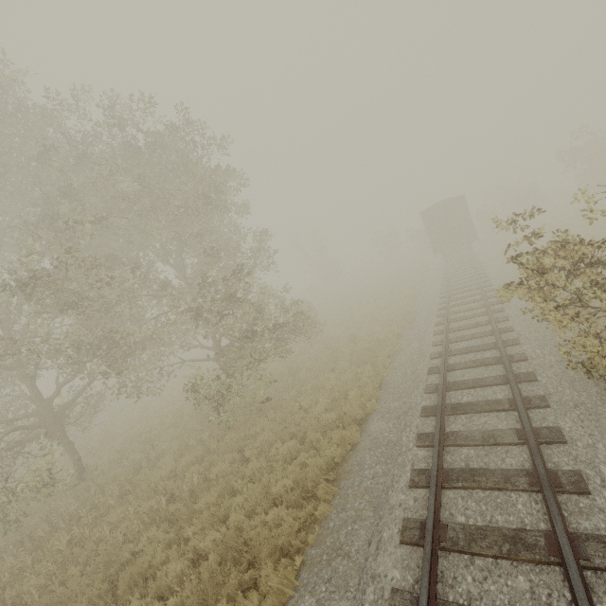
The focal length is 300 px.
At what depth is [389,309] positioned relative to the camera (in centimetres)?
1947

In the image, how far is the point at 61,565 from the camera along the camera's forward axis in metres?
7.48

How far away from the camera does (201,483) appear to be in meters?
8.93

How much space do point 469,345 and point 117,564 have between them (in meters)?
11.1

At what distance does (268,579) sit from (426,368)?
666 centimetres

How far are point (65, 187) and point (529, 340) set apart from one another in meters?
14.2

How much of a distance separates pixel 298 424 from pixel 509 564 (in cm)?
705

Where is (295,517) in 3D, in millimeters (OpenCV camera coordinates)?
(-151, 4559, 6441)

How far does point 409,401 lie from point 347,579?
4.51 meters

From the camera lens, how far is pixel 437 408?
271 inches

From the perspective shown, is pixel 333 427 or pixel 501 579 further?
pixel 333 427

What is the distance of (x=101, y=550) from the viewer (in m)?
7.05

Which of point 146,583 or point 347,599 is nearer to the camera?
point 347,599

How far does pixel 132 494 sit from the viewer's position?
972 centimetres

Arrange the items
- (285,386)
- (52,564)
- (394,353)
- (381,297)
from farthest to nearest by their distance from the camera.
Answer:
(381,297)
(285,386)
(394,353)
(52,564)

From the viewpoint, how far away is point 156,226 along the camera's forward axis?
10.8m

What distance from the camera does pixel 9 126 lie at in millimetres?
10656

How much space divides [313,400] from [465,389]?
5.37 m

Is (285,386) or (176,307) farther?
(285,386)

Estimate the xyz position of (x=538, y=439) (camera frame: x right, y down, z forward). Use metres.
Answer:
(4.09, 2.38, 5.27)

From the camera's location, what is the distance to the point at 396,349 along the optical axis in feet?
40.8

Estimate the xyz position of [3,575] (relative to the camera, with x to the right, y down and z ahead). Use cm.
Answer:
(-745, 677, 754)

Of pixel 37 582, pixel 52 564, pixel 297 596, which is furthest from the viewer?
pixel 52 564
